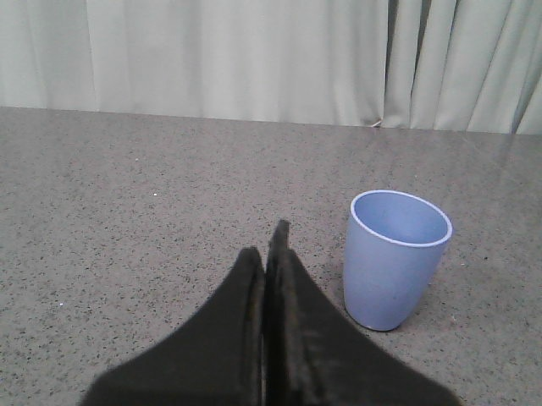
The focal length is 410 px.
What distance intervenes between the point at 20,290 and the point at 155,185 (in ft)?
0.689

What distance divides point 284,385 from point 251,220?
42.4 cm

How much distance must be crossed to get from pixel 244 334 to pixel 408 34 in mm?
747

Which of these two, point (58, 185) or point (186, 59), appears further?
point (186, 59)

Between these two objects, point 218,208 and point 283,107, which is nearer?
point 218,208

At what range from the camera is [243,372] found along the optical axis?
0.201ft

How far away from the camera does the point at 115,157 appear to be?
1.987ft

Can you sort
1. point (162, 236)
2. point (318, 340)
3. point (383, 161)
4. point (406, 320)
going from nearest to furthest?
point (318, 340)
point (406, 320)
point (162, 236)
point (383, 161)

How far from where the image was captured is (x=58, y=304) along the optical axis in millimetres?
363

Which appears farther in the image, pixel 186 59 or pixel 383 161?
pixel 186 59

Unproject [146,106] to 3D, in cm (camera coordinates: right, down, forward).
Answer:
(-22.7, -14.1, 75.3)

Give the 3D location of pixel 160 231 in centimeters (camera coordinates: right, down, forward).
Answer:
(-12.4, 5.3, 46.3)

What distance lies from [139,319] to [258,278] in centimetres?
28.7

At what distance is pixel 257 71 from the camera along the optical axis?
748 mm

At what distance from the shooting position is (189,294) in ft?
1.266

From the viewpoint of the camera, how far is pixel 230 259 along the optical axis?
0.439 metres

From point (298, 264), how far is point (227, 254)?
1.121 ft

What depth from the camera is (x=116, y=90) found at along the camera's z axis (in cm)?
73.4

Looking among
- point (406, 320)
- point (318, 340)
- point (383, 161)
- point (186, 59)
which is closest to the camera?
point (318, 340)

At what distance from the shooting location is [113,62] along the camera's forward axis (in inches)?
27.76

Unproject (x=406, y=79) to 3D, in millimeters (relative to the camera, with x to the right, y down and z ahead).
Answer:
(247, -192, 767)

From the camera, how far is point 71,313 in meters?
0.356

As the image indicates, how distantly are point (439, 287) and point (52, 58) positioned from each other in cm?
68.2
